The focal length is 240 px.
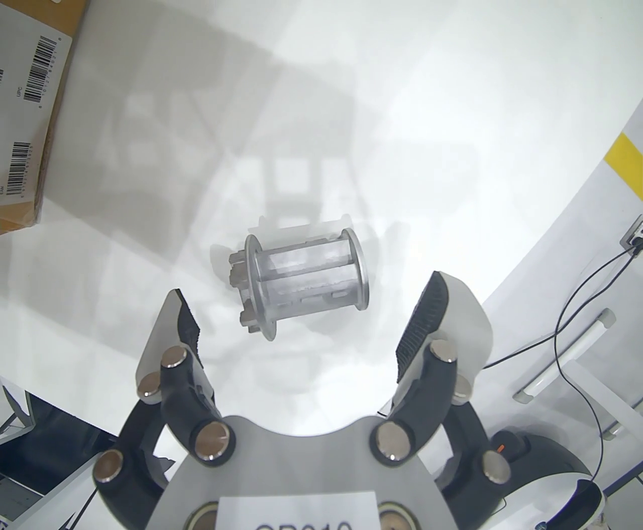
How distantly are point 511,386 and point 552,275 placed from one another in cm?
42.0

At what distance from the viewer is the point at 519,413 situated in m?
0.883

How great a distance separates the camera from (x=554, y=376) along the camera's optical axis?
82.0cm

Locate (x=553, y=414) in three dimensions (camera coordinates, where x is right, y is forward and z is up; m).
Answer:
(0.946, 0.882, -0.529)

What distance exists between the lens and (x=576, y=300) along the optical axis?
72.3 cm

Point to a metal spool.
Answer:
(301, 289)

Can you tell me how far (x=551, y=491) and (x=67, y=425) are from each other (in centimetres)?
145.0

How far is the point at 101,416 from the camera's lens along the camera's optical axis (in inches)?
9.02

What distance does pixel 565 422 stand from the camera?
35.30 inches

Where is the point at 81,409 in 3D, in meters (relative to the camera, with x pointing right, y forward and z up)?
(-0.218, 0.227, -0.126)

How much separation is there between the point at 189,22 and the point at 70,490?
2.619 ft

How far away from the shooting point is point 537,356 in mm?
794

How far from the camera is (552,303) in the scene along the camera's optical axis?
2.391ft

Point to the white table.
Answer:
(411,150)

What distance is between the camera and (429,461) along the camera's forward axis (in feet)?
3.287
